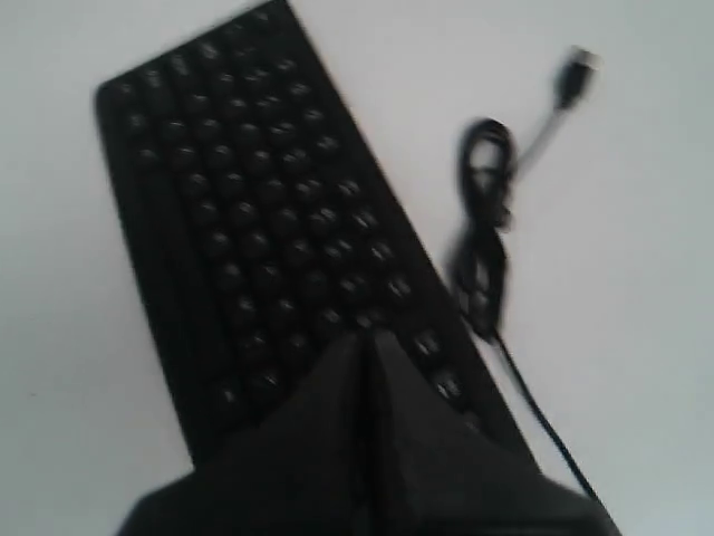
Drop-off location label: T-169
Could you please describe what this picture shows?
A black keyboard with round keys lies at an angle on a pale surface beside its bundled black cable, with a dark, blurry gripper shape at the bottom.
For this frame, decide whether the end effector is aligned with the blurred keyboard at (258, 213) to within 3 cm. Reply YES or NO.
NO
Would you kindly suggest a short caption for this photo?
Black keyboard with bundled cable
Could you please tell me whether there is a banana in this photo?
No, there isn't.
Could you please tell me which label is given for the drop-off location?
The drop-off location label is T-169.
